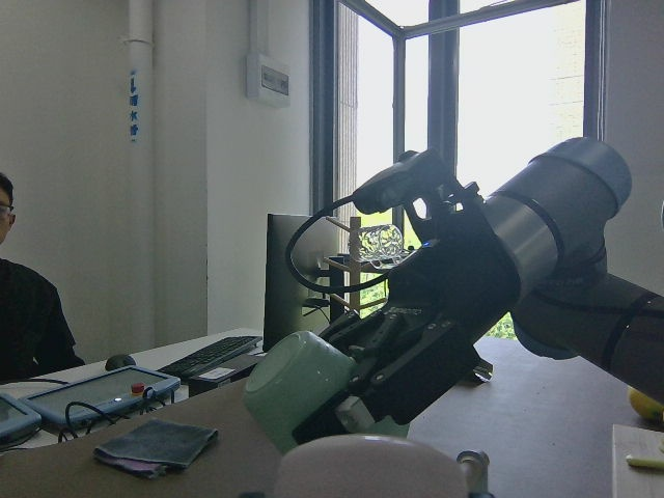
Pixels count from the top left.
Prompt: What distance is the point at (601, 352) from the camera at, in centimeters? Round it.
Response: 39 cm

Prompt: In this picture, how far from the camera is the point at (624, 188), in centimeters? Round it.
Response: 38 cm

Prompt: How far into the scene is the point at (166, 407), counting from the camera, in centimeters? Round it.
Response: 84 cm

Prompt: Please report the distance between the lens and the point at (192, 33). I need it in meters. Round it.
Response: 2.44 m

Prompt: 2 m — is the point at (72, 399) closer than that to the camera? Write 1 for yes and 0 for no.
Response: 1

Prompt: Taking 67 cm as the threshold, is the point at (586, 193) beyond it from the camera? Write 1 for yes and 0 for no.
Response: 0

